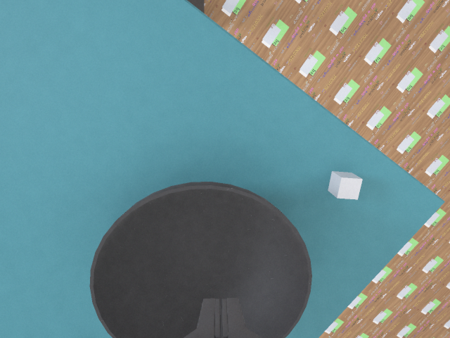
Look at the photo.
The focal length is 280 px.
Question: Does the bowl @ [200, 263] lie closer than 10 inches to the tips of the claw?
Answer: Yes

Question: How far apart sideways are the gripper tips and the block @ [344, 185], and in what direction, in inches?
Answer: 5.0 inches to the right or so.

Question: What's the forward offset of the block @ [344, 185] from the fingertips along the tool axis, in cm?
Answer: 15.9 centimetres forward.

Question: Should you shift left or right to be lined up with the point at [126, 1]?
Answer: Left, no doubt.

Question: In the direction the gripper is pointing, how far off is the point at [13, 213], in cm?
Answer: Approximately 16.7 centimetres.

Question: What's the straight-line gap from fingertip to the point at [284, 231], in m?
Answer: Close to 0.155 metres.

